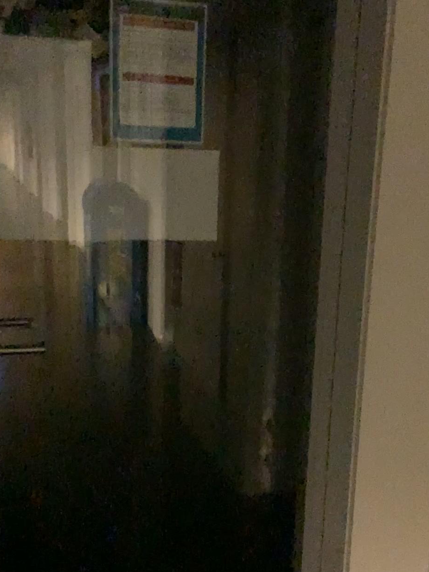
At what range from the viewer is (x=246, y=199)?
290 centimetres

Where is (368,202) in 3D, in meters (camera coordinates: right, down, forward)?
(0.38, -0.20, 1.82)

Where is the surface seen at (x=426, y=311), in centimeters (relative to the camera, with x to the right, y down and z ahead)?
(55, 7, 191)

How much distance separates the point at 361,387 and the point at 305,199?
1.09m

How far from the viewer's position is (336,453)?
1.93m

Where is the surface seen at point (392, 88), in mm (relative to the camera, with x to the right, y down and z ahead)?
(424, -471, 1759)

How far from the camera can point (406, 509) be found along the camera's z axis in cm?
204

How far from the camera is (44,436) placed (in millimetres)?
3688

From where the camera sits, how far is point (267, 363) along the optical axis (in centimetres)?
296

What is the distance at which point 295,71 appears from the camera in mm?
2795

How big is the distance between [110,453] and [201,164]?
2103 millimetres

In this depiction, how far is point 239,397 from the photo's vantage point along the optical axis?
3200mm

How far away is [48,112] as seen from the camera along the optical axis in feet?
5.23

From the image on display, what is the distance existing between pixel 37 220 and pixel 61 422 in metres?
2.38

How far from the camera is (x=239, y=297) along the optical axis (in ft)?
10.3

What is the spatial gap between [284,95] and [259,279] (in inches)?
28.1
